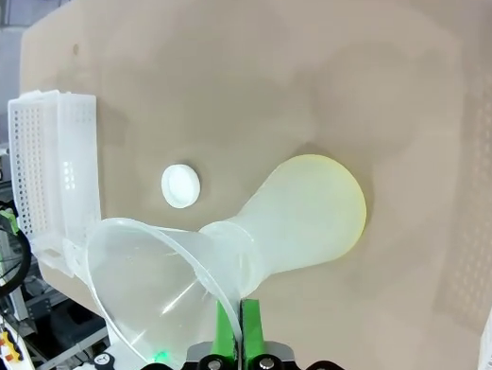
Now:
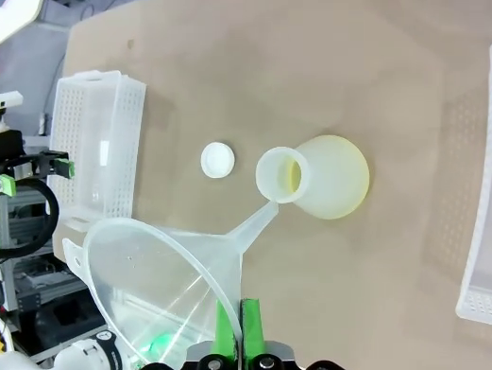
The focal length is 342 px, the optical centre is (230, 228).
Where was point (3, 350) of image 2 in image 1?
[19, 359]
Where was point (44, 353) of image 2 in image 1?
[62, 356]
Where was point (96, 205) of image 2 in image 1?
[69, 232]
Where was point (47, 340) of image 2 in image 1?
[64, 340]
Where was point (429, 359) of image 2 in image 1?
out of view
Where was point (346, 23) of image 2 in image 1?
out of view
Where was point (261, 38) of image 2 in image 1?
[215, 26]
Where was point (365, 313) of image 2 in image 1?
[367, 363]
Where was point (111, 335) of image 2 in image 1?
[109, 358]
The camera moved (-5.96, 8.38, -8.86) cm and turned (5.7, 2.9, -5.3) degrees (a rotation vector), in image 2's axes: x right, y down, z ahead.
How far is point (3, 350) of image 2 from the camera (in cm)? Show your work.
Same point in image 1: (19, 359)
Lens distortion: too large to triangulate
Depth ≈ 145.2 cm
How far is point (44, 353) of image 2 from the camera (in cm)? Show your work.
Same point in image 1: (62, 356)
Lens distortion: too large to triangulate
Depth ≈ 173.2 cm
